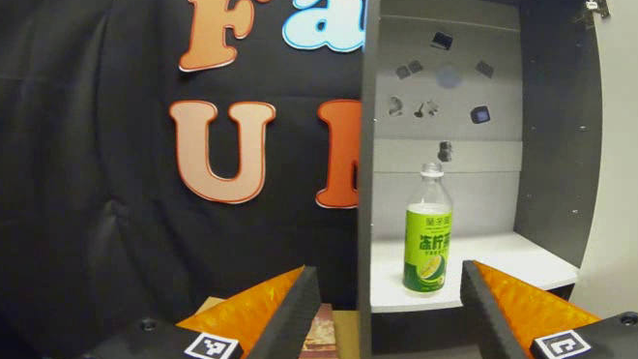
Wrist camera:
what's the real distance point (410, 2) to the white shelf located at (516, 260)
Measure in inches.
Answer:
25.1in
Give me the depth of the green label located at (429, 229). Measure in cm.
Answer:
36.6cm
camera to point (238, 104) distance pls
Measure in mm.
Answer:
799mm
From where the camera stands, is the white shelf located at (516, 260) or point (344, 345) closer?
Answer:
the white shelf located at (516, 260)
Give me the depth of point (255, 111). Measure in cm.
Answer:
79.3cm
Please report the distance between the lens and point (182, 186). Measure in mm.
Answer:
873mm
